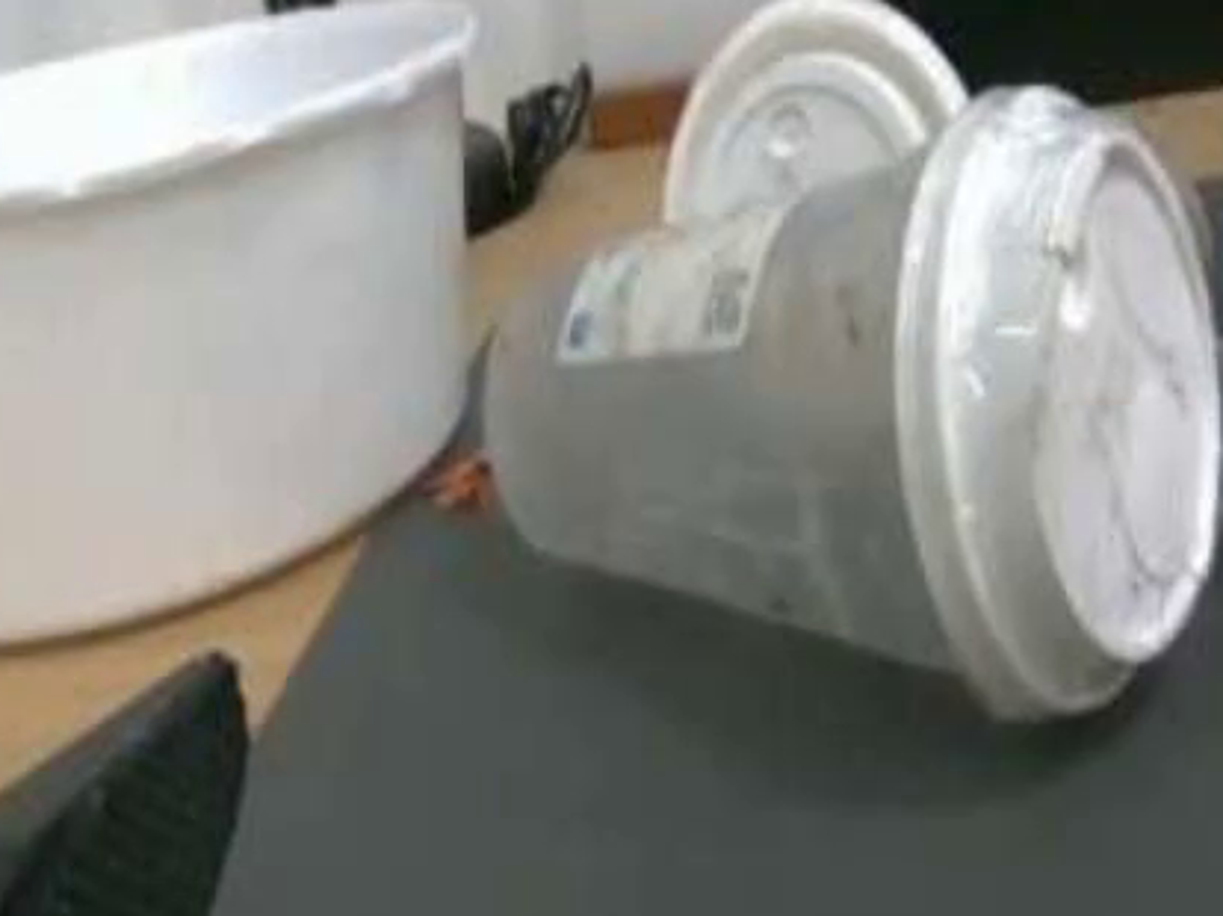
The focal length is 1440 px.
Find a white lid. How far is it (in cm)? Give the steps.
Pixel: (825, 87)
Edge pixels: (678, 130), (938, 50)
Span in pixels = √((938 − 678)² + (130 − 50)²) = 272 px
True span ≈ 6.9 cm
Depth = focal length × true span ÷ span in pixels = 1440 × 6.9 ÷ 272 = 36.5 cm
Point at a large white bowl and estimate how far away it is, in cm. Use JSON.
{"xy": [87, 329], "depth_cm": 32.8}
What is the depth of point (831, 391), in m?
0.248
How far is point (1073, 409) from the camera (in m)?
0.238
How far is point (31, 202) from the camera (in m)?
0.310
